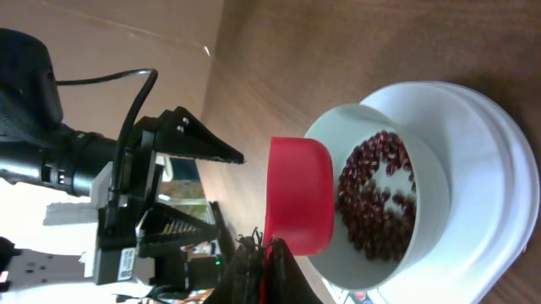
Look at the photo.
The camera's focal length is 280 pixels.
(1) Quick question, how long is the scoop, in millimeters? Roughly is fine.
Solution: 51
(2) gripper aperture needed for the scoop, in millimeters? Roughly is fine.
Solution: 29
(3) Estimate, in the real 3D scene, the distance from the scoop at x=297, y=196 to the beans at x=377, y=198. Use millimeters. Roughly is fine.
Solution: 113
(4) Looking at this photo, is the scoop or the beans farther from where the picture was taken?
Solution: beans
